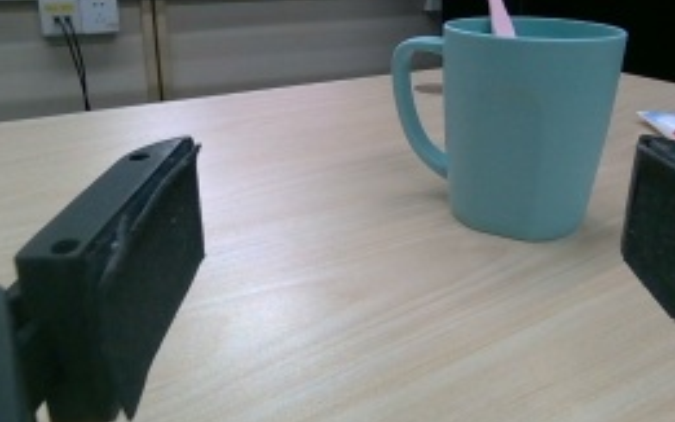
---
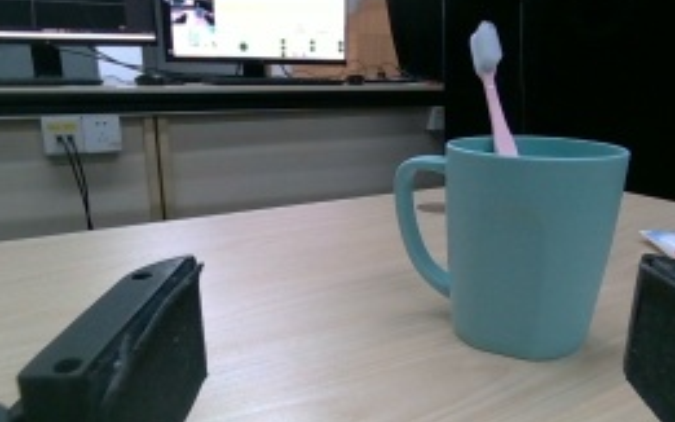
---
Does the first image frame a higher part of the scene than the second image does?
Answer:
no
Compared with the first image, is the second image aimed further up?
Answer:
yes
